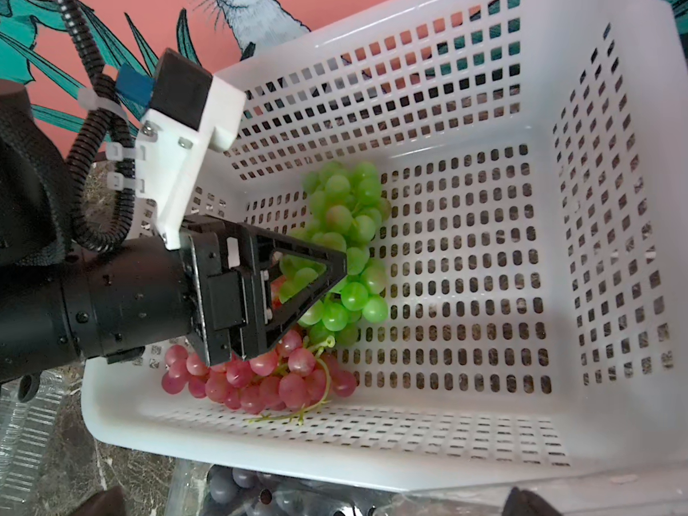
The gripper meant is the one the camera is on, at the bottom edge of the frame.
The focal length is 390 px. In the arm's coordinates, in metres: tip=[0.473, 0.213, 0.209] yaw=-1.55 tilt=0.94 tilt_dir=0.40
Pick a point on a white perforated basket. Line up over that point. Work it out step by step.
White perforated basket: pixel (419, 448)
Spot straight below the gripper: (401, 488)
Offset right in the image ≈ 0.006 m
Offset up in the image ≈ 0.016 m
Image right, in the arm's axes = (cos(yaw), sin(yaw)) = (cos(-1.55), sin(-1.55)) = (0.021, -1.000)
Image up, in the arm's axes = (-sin(yaw), cos(yaw)) = (1.000, 0.021)
Move = offset right · image right + offset up · image up = 0.006 · (0.021, -1.000) + 0.016 · (1.000, 0.021) = (0.016, -0.006) m
New position = tip + move = (0.473, 0.213) + (0.016, -0.006) = (0.489, 0.207) m
Length of the move = √(0.016² + (-0.006)²) = 0.017 m
Lined up before moving (within 0.02 m)? 0.017 < 0.02, so yes
